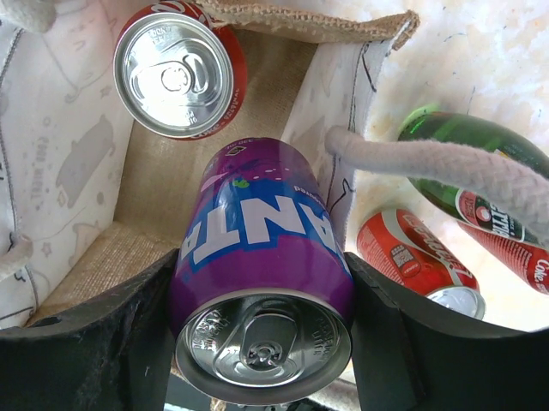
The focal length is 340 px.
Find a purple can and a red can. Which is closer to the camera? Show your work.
Purple can: at (257, 223), depth ≈ 10.4 cm
Red can: at (176, 74), depth ≈ 15.0 cm
Depths: 10.4 < 15.0
Answer: purple can
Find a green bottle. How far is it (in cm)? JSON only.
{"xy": [468, 128], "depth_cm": 22.2}
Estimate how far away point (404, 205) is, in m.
0.319
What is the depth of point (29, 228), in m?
0.169
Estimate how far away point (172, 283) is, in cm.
10.5
